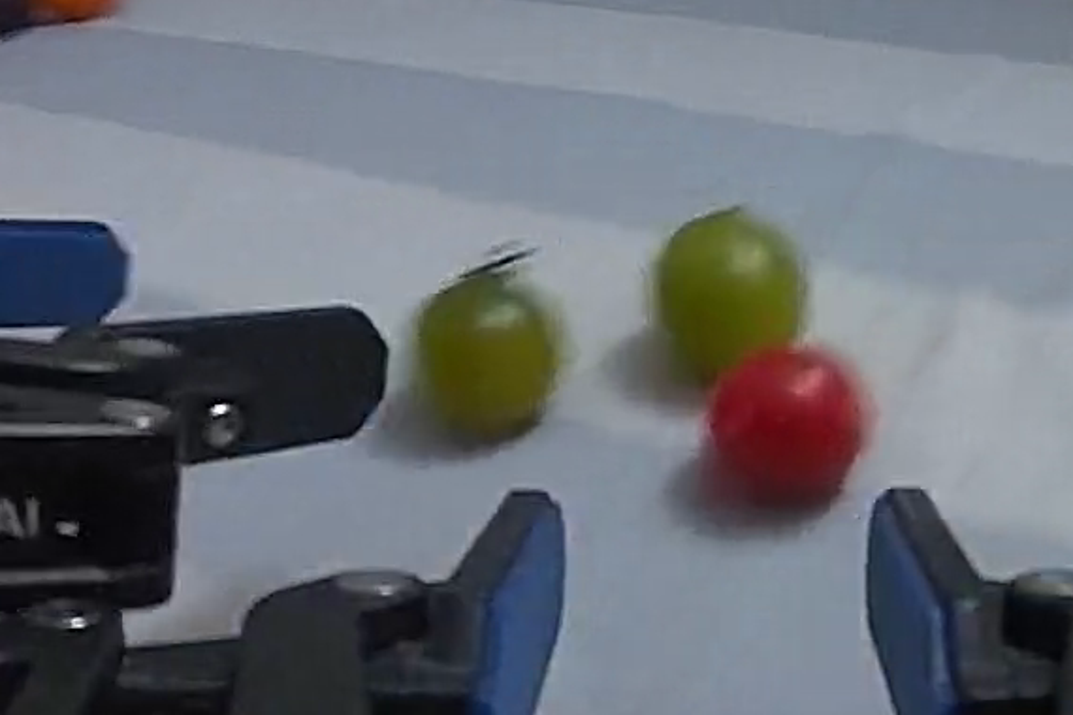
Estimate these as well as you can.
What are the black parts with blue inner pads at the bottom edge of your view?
They are the fingers of my own gripper.

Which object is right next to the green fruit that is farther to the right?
A round red object that looks like a small tomato is right next to it, partly in front of it.

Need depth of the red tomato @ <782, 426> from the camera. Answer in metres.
0.211 m

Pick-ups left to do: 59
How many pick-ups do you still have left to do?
59 pick-ups

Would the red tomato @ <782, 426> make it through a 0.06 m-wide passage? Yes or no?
Yes

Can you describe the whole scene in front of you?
Several small, round, shiny fruit-like objects rest on a pale surface with wide white and grey-blue bands. Black gripper parts with blue pads show along the bottom and left side, and a bit of something orange peeks in at the top left corner. The picture is somewhat blurry.

